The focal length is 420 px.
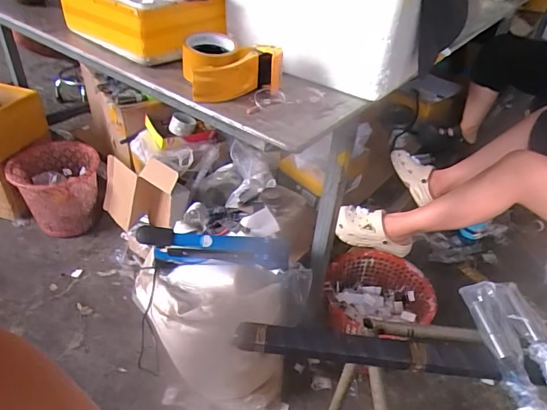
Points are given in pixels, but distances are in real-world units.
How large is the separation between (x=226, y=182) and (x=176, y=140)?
20.6 cm

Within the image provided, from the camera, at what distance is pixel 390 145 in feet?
5.829

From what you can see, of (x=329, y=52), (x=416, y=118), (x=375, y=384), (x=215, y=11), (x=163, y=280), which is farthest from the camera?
(x=416, y=118)

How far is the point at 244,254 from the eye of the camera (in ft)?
2.895

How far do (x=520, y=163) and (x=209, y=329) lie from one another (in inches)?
29.99

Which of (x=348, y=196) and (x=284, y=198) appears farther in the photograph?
(x=348, y=196)

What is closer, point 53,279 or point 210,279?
point 210,279

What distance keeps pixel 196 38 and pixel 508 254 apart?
4.574ft

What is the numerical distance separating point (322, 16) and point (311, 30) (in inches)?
5.10

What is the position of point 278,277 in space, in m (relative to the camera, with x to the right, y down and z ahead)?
(0.011, 0.150, 0.881)

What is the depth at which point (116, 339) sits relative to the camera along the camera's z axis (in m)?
1.222

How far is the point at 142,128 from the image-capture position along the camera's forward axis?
1403mm

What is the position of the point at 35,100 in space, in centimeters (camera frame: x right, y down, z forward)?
(-83.9, -37.0, 149.0)

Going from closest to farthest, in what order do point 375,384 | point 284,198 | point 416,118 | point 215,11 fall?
point 375,384 < point 215,11 < point 284,198 < point 416,118

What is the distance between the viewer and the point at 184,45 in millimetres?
692

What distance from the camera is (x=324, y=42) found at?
102.3 cm

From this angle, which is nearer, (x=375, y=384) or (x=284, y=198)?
(x=375, y=384)

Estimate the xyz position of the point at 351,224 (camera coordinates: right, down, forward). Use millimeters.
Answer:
(231, 57, 1253)

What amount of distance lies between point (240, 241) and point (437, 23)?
21.49 inches

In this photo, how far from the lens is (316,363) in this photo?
117.9cm

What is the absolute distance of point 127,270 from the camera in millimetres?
1388

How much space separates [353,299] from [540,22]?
77.02 inches

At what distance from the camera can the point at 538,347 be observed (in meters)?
0.644
